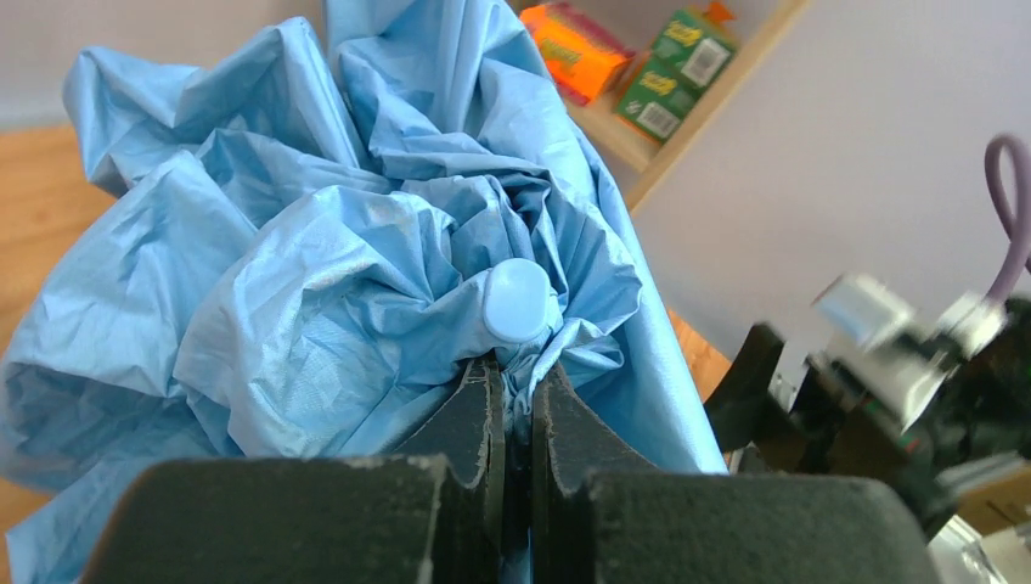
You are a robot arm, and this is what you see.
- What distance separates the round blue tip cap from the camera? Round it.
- 12 centimeters.
